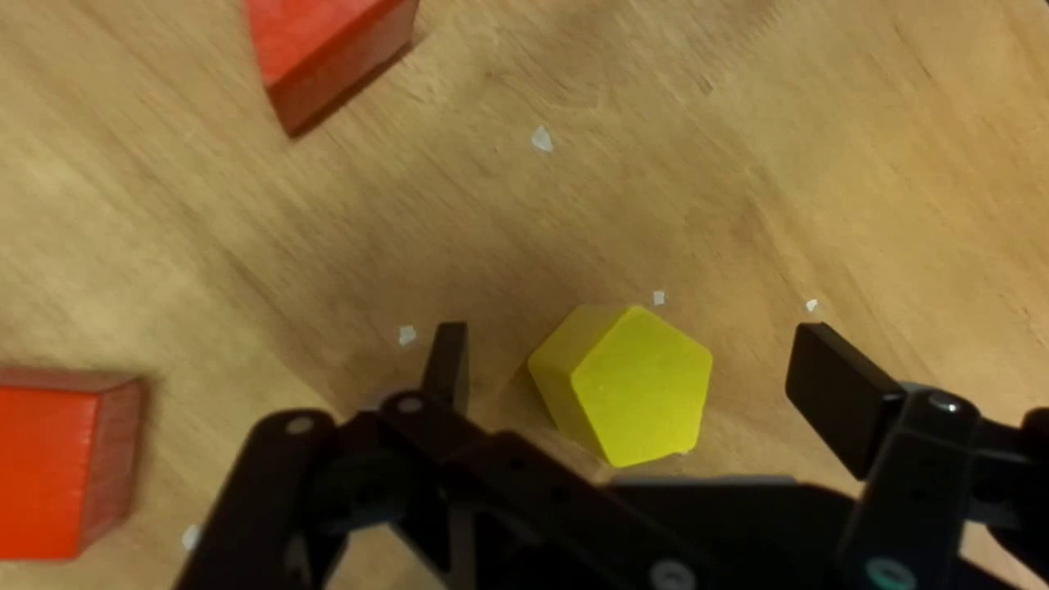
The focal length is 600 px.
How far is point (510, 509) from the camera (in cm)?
8.2
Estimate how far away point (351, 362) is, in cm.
18.5
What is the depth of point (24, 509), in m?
0.144
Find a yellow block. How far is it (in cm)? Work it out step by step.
Position in the image: (640, 385)
Edge pixels: (581, 445), (667, 323)
Apparent size = √((667 − 581)² + (445 − 323)²) = 149 px
Physical size ≈ 4.3 cm
Depth = focal length × physical size ÷ apparent size = 600 × 4.3 ÷ 149 = 17.3 cm
